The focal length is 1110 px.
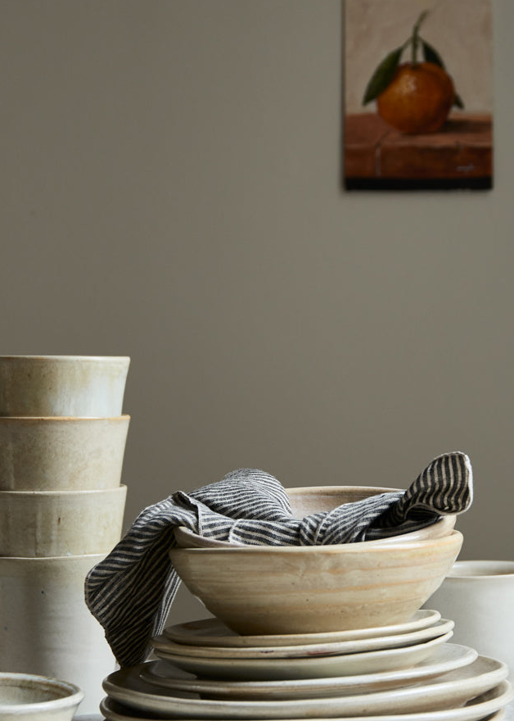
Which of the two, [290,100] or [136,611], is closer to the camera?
[136,611]

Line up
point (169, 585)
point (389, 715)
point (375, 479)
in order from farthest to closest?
point (375, 479) > point (169, 585) > point (389, 715)

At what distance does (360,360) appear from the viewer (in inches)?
76.7

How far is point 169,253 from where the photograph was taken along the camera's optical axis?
198 centimetres

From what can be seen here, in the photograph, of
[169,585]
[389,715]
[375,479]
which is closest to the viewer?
[389,715]

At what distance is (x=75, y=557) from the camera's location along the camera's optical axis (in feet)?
3.06

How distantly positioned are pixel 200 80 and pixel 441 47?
1.41 ft

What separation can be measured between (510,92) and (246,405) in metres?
0.72

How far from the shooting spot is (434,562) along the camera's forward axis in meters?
0.72

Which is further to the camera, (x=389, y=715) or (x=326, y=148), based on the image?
(x=326, y=148)

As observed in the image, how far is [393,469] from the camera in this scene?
194cm

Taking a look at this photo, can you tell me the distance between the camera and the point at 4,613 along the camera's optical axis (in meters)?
0.93

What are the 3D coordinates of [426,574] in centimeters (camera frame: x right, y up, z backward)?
(11, -14, -72)

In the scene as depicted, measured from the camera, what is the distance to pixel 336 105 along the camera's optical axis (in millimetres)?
1936

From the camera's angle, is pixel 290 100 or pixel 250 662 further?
pixel 290 100

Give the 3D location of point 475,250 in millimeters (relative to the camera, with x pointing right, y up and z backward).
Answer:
(381, 192, -1920)

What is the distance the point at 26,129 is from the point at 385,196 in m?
0.66

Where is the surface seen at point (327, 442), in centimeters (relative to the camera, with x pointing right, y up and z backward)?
(12, -14, -195)

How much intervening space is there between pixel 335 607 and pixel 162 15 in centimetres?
150

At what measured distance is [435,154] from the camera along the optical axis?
191 cm

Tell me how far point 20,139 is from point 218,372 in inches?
22.0

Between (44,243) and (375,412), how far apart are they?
0.67 metres

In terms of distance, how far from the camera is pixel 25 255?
2.01 metres
